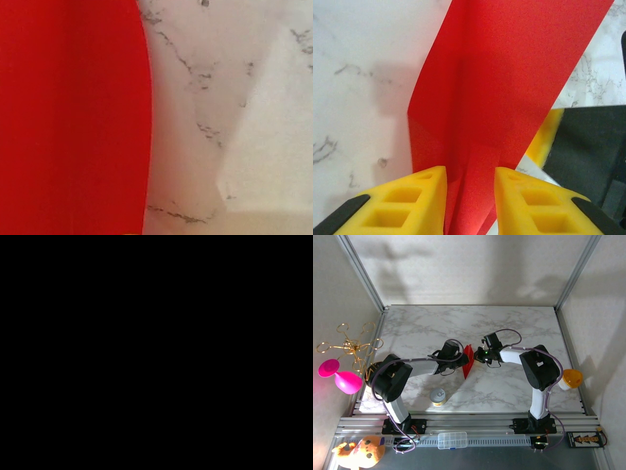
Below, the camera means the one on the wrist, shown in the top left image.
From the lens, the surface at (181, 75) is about 9.1 cm away.
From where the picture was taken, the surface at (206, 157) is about 9.2 cm away.
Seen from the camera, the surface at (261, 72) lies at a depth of 8.0 cm.
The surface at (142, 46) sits 9.4 cm from the camera.
